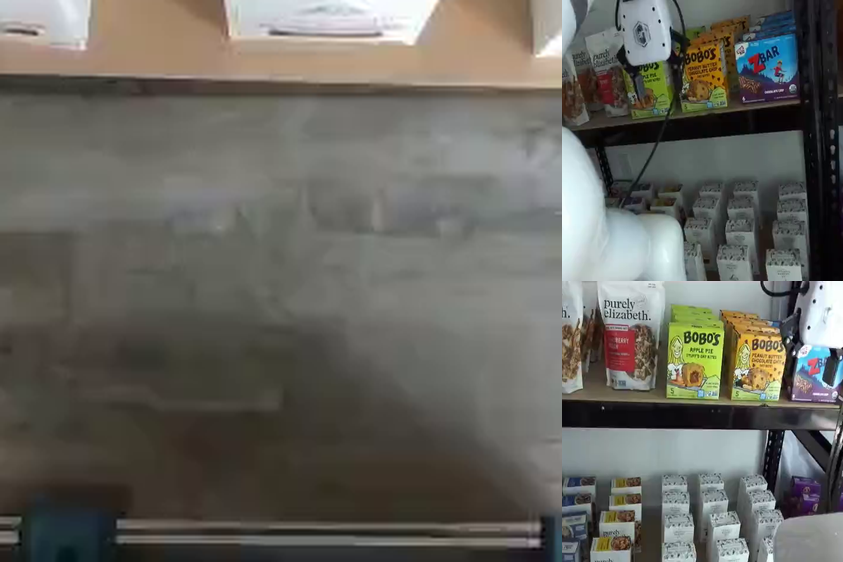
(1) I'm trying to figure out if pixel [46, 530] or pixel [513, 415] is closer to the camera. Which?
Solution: Pixel [46, 530]
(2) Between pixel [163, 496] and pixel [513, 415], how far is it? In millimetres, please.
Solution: Approximately 249 mm
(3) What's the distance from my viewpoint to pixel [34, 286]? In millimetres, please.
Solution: Approximately 999 mm
